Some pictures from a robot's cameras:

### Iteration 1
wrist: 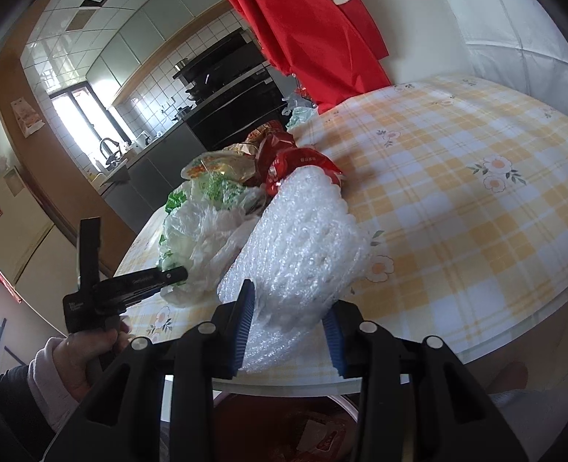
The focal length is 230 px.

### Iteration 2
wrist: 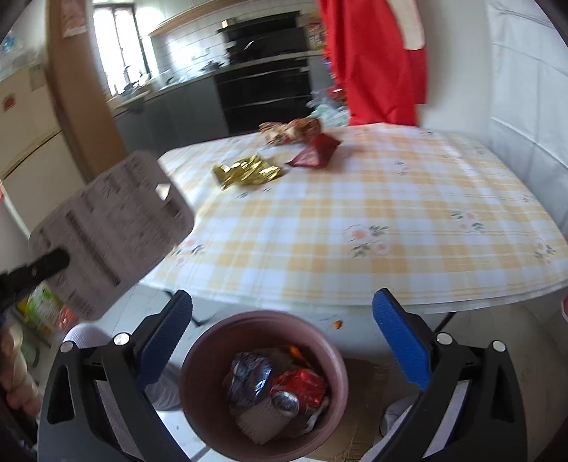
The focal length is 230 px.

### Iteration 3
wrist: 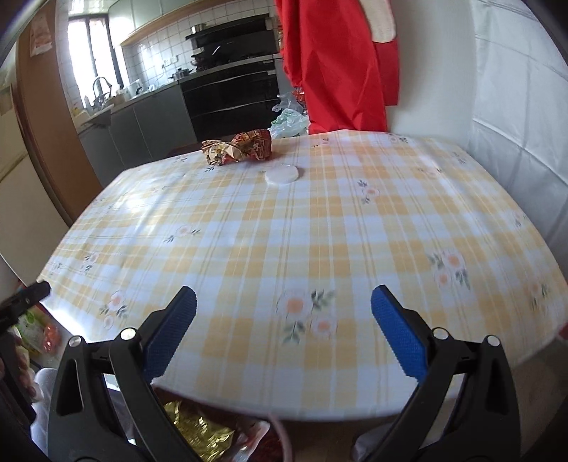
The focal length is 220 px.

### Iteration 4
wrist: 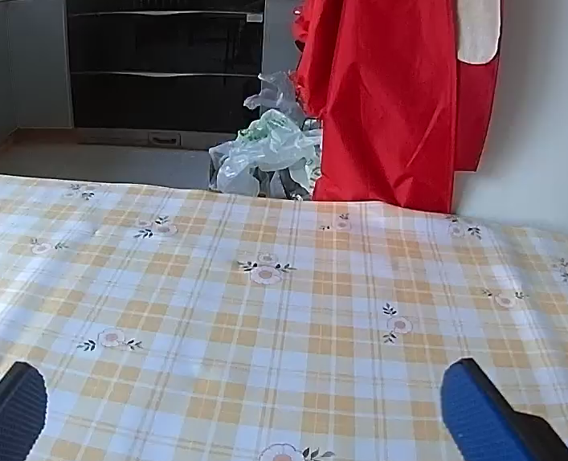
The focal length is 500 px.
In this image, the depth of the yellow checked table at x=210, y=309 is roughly 22.0 inches.
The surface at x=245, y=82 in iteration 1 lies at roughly 63.5 inches from the camera.
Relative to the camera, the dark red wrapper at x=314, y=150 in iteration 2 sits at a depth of 17.4 inches.
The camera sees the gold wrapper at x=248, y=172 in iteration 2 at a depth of 18.5 inches.
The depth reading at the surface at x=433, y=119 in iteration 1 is 10.9 inches.
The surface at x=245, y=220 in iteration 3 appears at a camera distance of 13.3 inches.
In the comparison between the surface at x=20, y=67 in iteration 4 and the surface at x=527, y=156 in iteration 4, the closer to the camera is the surface at x=527, y=156 in iteration 4.
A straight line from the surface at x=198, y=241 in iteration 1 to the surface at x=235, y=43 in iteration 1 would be 95.7 inches long.
